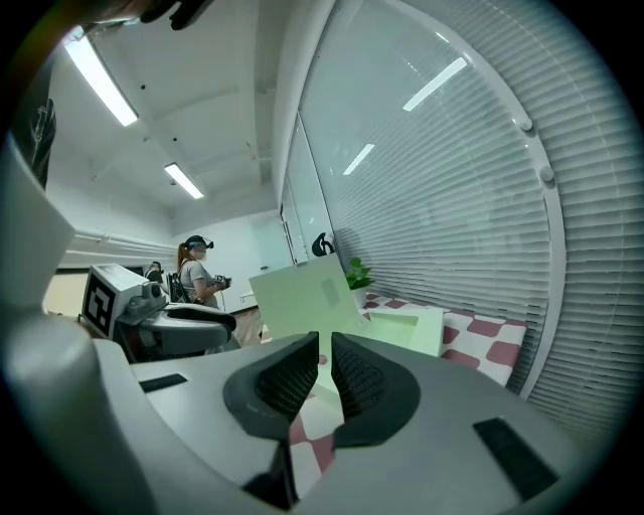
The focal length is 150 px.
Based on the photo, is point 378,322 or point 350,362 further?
point 378,322

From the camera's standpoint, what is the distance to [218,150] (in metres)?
2.241

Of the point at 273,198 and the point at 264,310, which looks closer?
the point at 264,310

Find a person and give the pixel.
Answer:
[195,277]

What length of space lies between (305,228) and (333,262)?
1.459 meters

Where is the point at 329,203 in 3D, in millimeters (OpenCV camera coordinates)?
(46, -387, 1092)

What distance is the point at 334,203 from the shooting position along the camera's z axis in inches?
40.30

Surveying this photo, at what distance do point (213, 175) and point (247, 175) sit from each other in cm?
81.3

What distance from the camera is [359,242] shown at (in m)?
0.871

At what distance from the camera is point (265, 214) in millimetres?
3801

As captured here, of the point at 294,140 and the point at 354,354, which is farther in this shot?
the point at 294,140

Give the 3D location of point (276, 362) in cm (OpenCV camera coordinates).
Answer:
(-2.3, 5.2, 6.3)

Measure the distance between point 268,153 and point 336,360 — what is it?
12.796ft

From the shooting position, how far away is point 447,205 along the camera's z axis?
37.0cm

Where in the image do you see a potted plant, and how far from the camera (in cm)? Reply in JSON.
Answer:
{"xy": [357, 275], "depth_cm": 64.1}

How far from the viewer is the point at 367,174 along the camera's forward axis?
0.647m

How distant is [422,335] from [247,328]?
3.238 metres

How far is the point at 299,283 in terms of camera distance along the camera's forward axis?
40.3 centimetres

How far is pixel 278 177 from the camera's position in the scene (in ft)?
9.056
